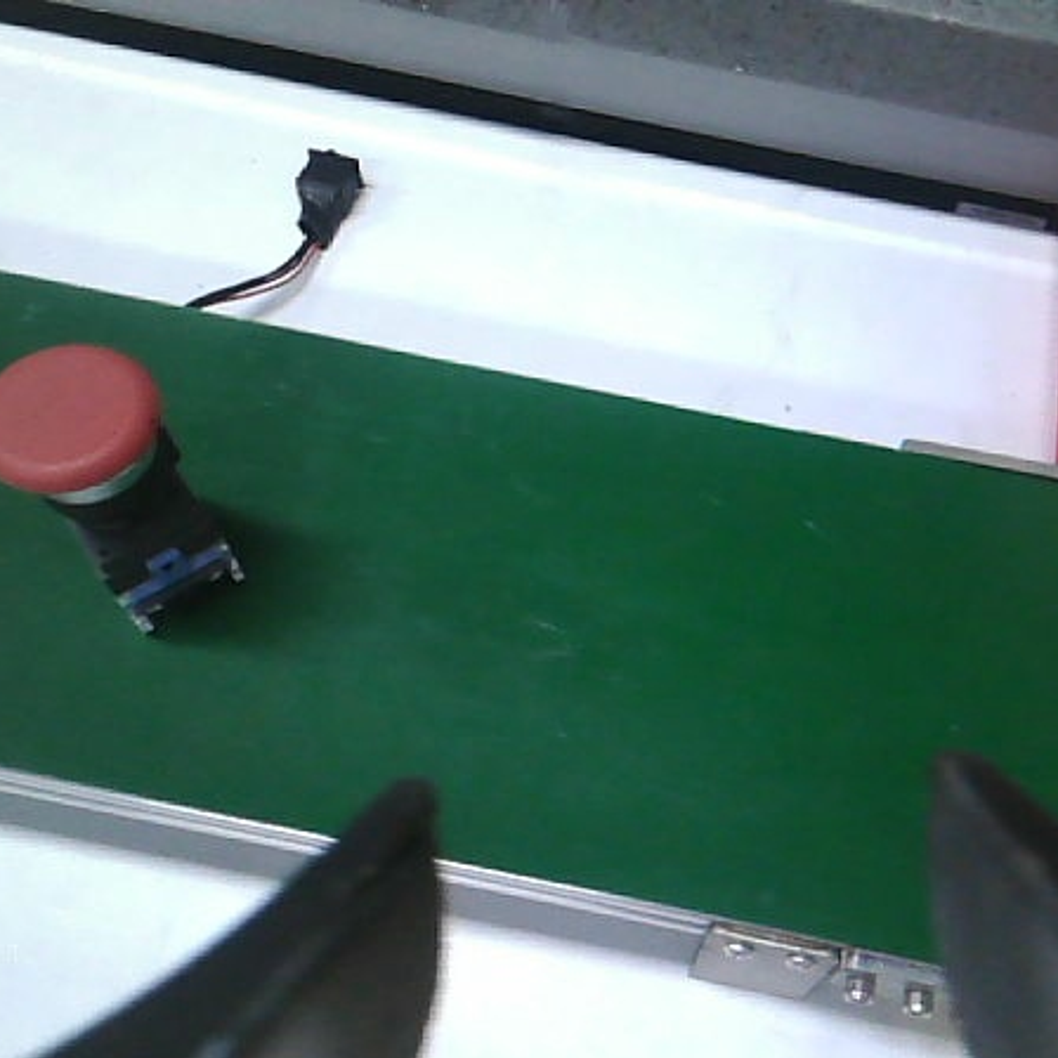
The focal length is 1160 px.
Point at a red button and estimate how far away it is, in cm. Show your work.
Position in the image: (69, 414)
Endpoints: (67, 345), (67, 492)
Size in pixels = 492 - 345 = 147 px
Actual size ≈ 3.4 cm
Distance from the camera = focal length · actual size / size in pixels = 1160 · 3.4 / 147 = 26.8 cm
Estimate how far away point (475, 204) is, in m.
0.483
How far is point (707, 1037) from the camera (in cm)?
33.4
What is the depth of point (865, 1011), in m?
0.341
